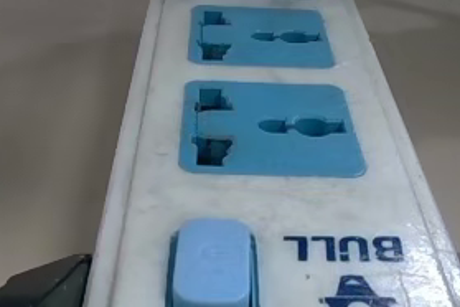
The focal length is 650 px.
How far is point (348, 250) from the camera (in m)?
0.099
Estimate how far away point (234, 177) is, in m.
0.112
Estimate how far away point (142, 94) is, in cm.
13.7
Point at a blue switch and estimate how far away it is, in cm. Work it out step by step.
Pixel: (215, 271)
Opposite edges: (168, 272), (258, 272)
Size in pixels = 258 - 168 = 90 px
Real size ≈ 1.3 cm
Depth = focal length × real size / size in pixels = 650 × 1.3 / 90 = 9.4 cm
